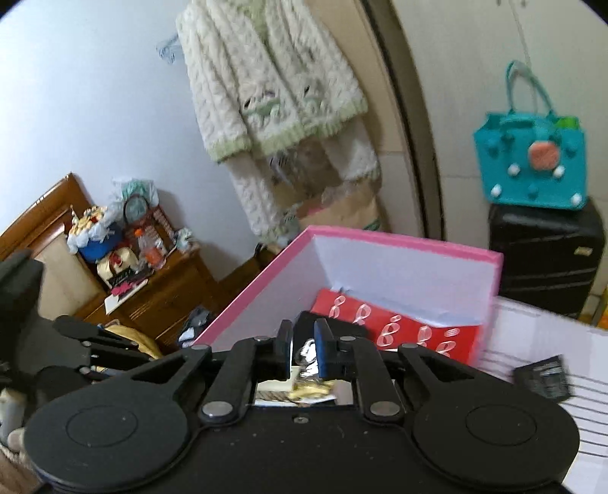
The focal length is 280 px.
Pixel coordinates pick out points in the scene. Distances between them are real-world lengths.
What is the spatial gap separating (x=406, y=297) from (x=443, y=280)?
54 millimetres

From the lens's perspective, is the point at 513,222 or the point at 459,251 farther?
the point at 513,222

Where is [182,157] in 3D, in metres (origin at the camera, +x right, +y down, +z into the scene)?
(-0.568, -0.509, 1.225)

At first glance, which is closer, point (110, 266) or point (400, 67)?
point (400, 67)

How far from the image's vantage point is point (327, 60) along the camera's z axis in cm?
76.8

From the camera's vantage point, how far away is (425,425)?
4.9cm

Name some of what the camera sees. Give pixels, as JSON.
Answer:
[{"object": "small dark packet", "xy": [543, 376]}]

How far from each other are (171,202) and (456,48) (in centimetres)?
132.9

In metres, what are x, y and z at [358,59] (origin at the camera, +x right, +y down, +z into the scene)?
(0.209, -0.724, 0.802)

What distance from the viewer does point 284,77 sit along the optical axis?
76.0 centimetres

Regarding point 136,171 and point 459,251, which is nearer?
point 459,251

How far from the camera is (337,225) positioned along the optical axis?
1.05m

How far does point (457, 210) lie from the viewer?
868 millimetres

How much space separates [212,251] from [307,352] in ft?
4.32

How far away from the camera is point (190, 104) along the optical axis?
1.14 metres

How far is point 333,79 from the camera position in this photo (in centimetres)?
80.3

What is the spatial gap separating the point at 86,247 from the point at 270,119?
869 millimetres

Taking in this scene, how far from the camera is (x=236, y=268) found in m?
1.61
